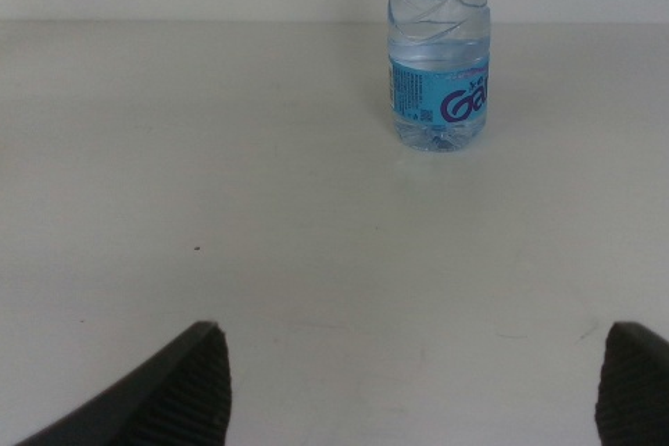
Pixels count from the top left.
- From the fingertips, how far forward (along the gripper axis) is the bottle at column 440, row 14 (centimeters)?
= 29.3
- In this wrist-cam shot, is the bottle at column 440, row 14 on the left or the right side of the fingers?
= right
